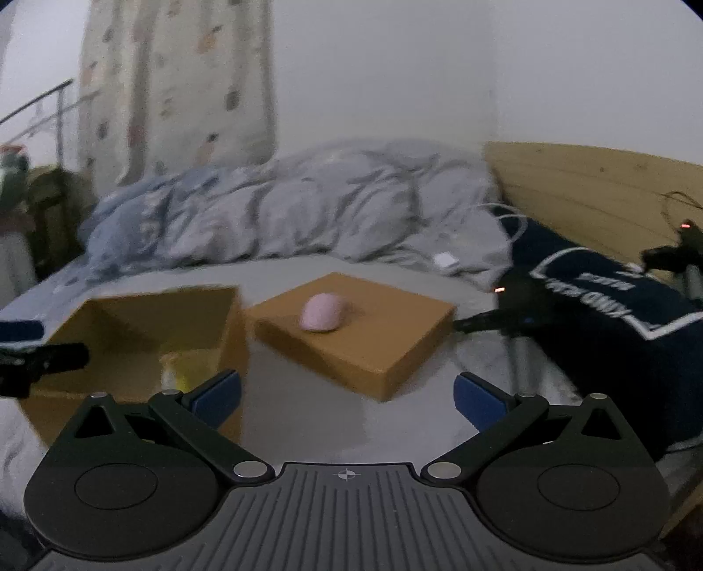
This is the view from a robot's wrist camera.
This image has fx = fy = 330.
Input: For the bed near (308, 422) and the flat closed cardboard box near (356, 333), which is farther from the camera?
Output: The flat closed cardboard box
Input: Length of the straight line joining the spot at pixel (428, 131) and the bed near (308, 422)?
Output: Approximately 135.0 centimetres
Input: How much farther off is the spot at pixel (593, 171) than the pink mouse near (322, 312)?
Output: Approximately 20.3 centimetres
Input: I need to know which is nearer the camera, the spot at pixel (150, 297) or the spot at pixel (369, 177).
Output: The spot at pixel (150, 297)
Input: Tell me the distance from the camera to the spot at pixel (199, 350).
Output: Approximately 51.3 centimetres
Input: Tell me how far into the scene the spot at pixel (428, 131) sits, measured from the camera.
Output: Approximately 132.4 centimetres
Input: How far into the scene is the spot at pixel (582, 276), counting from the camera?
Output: Approximately 54.2 centimetres
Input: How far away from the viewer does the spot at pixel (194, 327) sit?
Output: Approximately 49.6 centimetres
